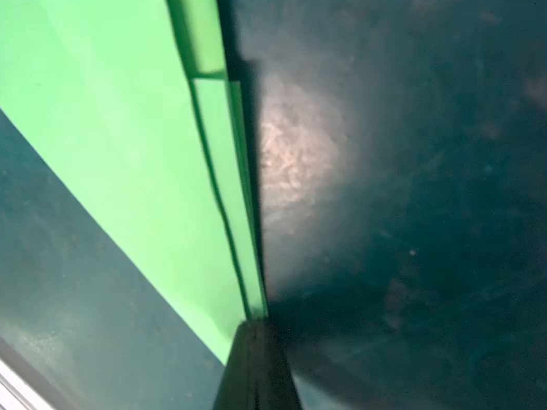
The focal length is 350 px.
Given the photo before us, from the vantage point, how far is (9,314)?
0.16 metres

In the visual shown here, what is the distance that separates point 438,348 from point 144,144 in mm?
78

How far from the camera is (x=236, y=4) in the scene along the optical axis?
6.5cm

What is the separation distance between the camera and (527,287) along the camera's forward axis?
0.230ft

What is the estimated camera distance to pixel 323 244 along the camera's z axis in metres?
0.08

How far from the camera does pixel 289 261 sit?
0.09 m

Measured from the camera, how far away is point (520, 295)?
0.233 feet

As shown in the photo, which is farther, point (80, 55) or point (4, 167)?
point (4, 167)

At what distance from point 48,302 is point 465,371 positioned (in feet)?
0.47

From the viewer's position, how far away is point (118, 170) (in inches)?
3.63

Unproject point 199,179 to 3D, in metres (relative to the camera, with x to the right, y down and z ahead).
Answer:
(-0.017, -0.006, 0.081)

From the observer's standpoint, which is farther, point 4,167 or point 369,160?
point 4,167

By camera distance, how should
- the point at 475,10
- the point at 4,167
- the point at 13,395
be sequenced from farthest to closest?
the point at 13,395, the point at 4,167, the point at 475,10

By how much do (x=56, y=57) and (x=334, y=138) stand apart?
73mm

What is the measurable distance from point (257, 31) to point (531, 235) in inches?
2.37

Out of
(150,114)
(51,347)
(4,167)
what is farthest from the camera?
(51,347)

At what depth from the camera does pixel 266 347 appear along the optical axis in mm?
87

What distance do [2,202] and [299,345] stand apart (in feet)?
0.39

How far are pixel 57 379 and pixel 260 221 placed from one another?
0.14 meters

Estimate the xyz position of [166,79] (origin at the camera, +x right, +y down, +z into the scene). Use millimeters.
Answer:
(-23, -26, 71)

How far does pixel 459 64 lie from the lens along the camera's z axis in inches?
2.26

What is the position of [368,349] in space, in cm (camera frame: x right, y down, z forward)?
(2.2, 3.0, 8.9)
